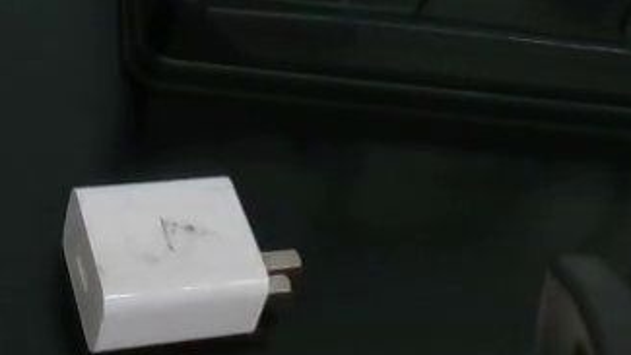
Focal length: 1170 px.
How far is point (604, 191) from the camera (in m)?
0.45
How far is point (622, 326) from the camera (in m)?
0.09
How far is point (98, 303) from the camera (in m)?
0.34
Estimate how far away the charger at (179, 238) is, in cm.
36.6
